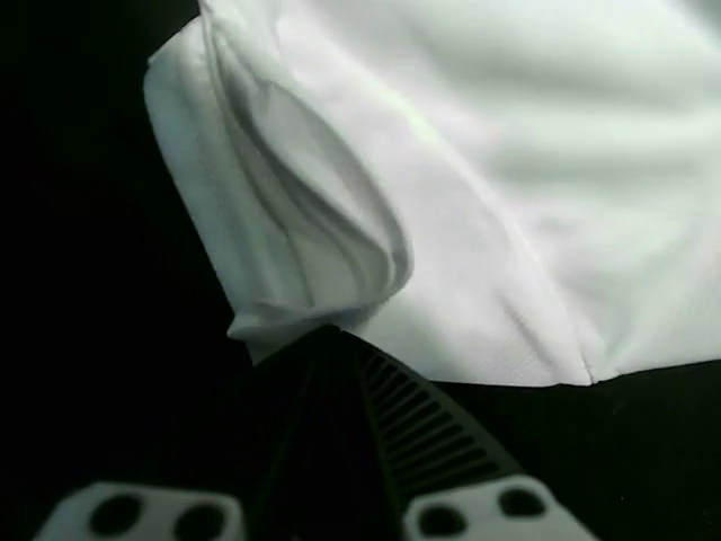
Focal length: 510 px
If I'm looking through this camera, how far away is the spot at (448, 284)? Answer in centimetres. Approx. 16 cm.
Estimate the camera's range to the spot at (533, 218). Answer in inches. Approx. 6 in.
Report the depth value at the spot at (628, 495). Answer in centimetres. Approx. 18 cm.
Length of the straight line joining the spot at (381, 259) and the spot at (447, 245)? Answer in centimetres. Approx. 2 cm.
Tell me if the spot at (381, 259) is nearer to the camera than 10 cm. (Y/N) N.
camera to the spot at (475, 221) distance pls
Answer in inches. Approx. 6 in.
